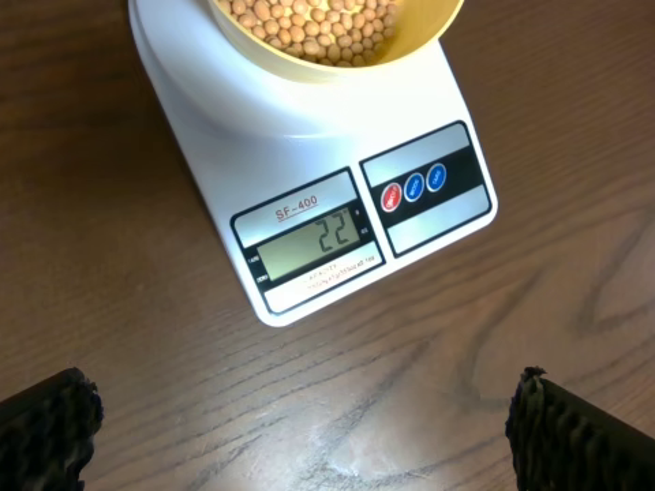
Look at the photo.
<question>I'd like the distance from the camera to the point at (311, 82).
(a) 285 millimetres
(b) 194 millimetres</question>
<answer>b</answer>
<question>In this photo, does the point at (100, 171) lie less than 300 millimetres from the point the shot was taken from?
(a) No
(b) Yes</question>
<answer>b</answer>
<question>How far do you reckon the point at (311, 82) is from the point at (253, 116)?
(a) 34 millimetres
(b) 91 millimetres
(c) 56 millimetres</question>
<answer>a</answer>
